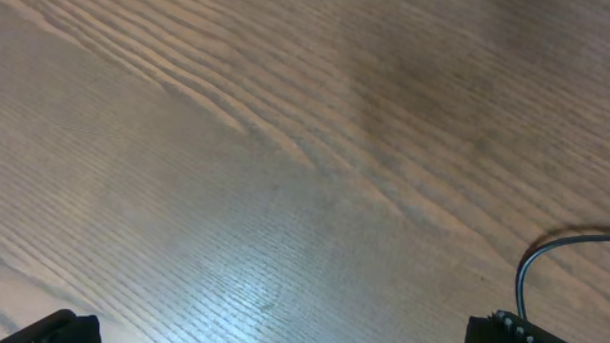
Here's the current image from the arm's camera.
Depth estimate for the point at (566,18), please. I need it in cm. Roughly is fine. About 30 cm.
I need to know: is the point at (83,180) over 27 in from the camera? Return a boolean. false
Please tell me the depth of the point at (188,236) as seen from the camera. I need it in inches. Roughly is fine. I'd estimate 12 in.
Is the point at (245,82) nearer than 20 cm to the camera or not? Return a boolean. false
